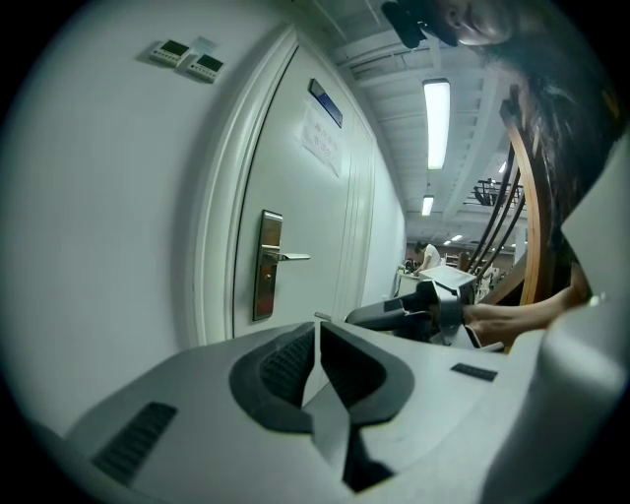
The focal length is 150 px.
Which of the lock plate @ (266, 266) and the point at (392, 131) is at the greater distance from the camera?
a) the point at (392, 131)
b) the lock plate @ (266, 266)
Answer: a
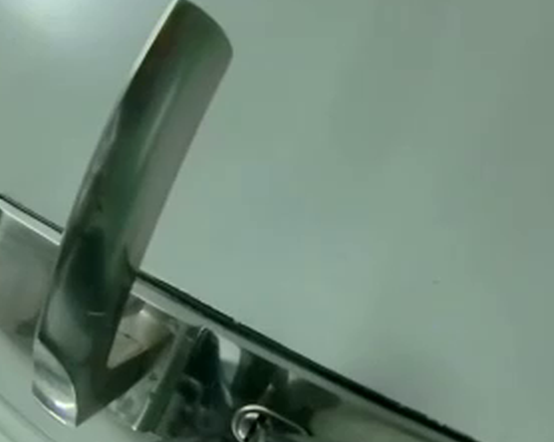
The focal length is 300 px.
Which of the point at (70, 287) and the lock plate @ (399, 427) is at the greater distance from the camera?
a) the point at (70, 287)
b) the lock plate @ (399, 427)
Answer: b
